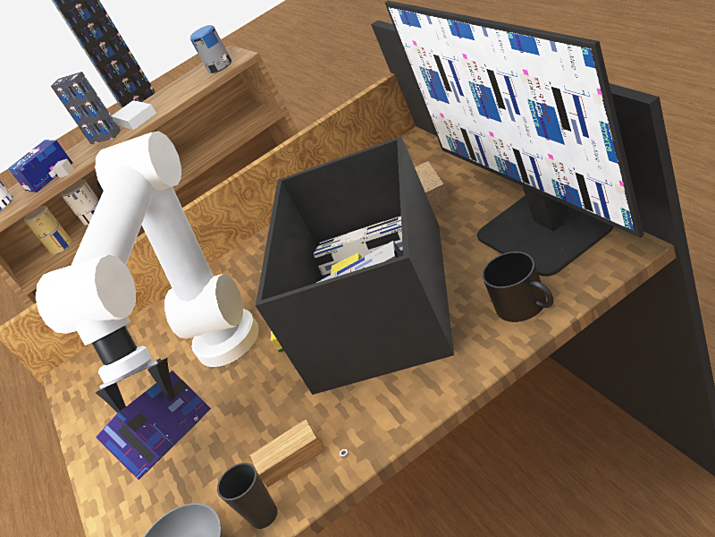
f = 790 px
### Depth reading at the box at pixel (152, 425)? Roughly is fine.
1.2 m.

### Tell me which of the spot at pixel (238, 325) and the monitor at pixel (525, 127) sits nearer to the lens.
The monitor at pixel (525, 127).

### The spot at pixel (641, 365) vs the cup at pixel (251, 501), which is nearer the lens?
The cup at pixel (251, 501).

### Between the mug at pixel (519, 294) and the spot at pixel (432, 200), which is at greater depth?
The spot at pixel (432, 200).

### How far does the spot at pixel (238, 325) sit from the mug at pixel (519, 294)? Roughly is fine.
0.6 m.

